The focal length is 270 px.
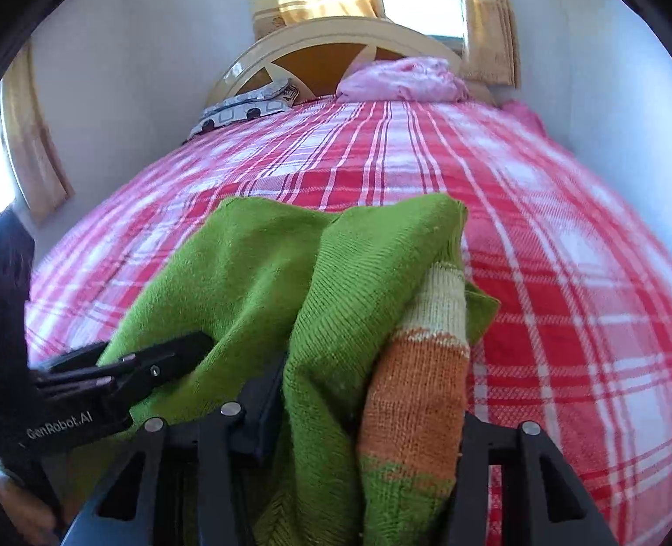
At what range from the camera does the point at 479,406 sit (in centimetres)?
10.5

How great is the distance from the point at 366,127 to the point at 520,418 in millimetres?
580

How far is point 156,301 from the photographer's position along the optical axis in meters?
0.129

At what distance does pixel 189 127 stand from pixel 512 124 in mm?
1945

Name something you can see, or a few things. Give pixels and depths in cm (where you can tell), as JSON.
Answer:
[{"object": "crumpled pink cloth", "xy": [405, 79], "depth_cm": 88.9}, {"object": "cream headboard", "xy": [321, 40]}]

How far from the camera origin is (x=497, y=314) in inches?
5.61

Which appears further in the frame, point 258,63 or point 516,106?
point 258,63

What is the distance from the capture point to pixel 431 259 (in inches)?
3.96

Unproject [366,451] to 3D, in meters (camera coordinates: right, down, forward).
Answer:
(0.008, 0.048, 0.061)

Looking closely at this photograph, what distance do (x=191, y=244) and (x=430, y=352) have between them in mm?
158

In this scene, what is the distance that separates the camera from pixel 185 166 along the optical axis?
0.618 m

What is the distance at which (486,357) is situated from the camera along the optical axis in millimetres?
124

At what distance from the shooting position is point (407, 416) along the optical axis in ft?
0.202

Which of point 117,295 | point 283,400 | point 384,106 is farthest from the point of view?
point 384,106

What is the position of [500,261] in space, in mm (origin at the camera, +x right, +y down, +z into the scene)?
(120, -10, 172)

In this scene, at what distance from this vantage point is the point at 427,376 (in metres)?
0.068

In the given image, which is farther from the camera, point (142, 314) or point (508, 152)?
point (508, 152)
